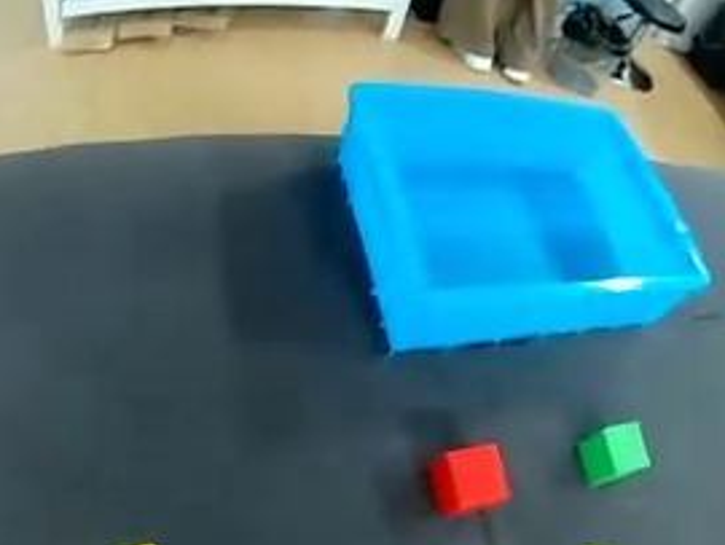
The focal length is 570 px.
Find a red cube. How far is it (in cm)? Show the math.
Position in the image: (471, 479)
Edges: (431, 487), (508, 474)
Span in the image = √((508 - 431)² + (487 - 474)²) = 78 px
Physical span ≈ 4.1 cm
Depth = focal length × physical span / span in the image = 570 × 4.1 / 78 = 30.0 cm
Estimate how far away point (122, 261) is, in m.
0.32
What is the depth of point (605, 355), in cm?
37.1
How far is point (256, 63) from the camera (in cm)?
148.3
